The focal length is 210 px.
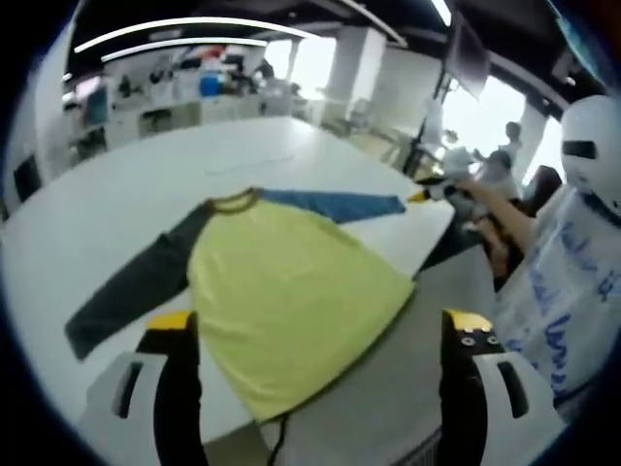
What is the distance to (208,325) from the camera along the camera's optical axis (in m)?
0.246

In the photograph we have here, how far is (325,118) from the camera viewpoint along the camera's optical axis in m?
3.928

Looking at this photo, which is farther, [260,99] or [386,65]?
[386,65]

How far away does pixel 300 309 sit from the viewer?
1.010 feet

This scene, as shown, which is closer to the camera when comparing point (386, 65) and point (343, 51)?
point (343, 51)

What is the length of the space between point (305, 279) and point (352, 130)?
3.927m

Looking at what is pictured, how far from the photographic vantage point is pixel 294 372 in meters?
0.229

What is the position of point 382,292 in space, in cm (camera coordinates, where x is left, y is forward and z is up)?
(-12.1, 36.5, -12.3)

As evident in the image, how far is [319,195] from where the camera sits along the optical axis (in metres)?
0.570

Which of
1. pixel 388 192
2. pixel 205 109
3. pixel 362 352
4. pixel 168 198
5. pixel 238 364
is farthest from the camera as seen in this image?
pixel 205 109

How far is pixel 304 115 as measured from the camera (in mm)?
2393

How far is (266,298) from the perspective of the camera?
30.7 cm

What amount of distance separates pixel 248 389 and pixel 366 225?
438mm

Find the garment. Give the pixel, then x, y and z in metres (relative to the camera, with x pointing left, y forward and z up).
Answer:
(291, 291), at (0.045, 0.329, -0.106)

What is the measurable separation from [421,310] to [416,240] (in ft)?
0.731

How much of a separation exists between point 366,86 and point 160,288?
496.9cm

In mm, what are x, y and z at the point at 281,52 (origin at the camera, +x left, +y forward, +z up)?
(1021, 4132, 4807)

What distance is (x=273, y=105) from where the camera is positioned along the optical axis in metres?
2.251
